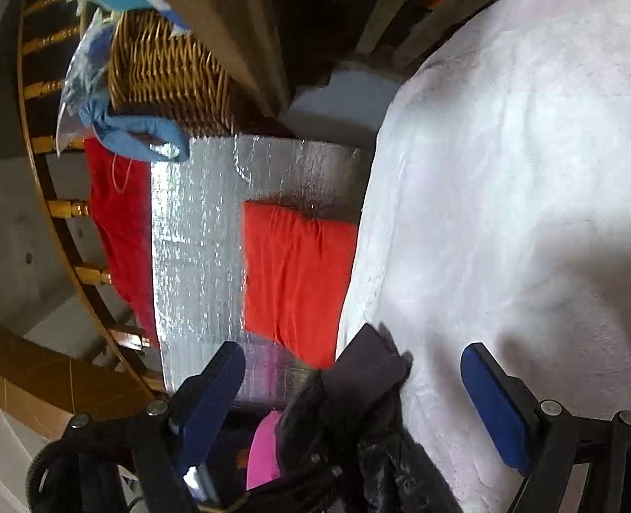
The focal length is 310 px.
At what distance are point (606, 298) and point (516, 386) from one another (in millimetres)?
64

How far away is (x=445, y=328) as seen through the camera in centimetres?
21.9

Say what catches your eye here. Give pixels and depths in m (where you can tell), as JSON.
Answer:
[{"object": "blanket", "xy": [567, 158], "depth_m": 0.110}, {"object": "jacket", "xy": [369, 406]}, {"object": "wooden railing", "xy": [61, 208]}, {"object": "wicker basket", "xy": [165, 69], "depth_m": 0.357}]

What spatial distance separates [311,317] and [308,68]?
664 mm

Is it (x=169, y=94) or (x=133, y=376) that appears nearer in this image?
(x=169, y=94)

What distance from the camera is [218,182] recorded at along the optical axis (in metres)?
0.814

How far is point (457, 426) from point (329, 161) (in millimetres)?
756

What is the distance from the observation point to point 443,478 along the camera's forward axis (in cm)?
17.2

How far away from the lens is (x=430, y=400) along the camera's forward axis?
0.220 metres

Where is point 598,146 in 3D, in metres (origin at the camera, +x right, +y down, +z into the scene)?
(0.130, -0.053, 0.089)

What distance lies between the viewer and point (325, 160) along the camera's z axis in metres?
0.820

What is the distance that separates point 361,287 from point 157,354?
1.042 metres

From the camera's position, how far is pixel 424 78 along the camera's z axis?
0.312 m

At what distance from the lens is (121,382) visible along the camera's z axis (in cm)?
114.9

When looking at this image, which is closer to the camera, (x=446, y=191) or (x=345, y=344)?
(x=446, y=191)

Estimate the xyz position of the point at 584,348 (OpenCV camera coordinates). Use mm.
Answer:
(119, 42, 92)

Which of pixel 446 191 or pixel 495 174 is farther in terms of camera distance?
pixel 446 191

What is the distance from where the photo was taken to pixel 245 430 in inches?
40.97
